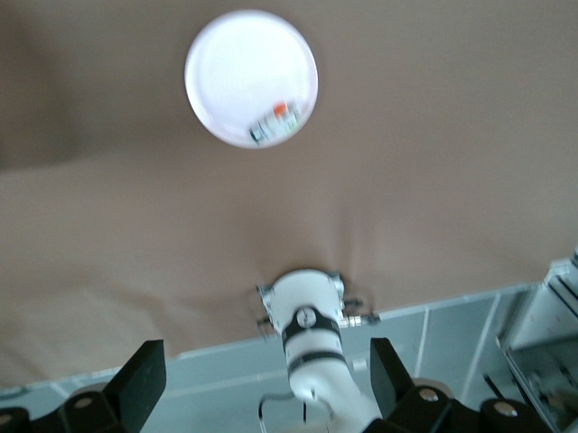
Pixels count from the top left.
The point at (275, 32) vs the point at (291, 171): is the first one farther from the camera? (yes/no)
=> no
Check whether the point at (132, 230) lies at a greater depth than the point at (465, 225). (yes/no)
=> no
Tell me the distance from the viewpoint to the point at (333, 415). (Unit: centimeters) Tell me briefly.
=> Around 55.6 cm.
Tell me the distance from the viewpoint to the point at (433, 131). (Unit: centimeters) Answer in a sentence.
=> The point at (433, 131) sits about 59.1 cm away.
